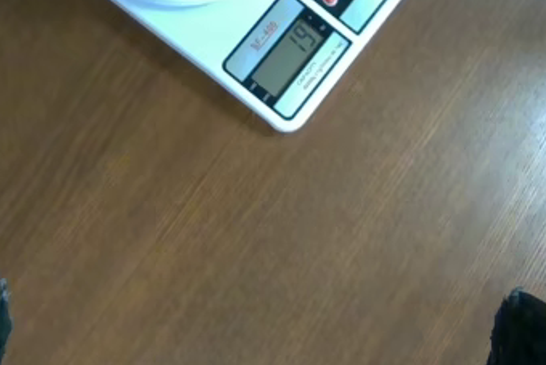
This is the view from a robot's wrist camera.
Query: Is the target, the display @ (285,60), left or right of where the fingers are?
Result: Right, no doubt.
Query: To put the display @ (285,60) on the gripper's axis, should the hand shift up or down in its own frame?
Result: Shift down.
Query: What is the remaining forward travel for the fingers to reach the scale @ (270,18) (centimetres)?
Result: About 26.0 cm, forward only.
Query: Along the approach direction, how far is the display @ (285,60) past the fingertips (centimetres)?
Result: Estimated 24.6 cm.
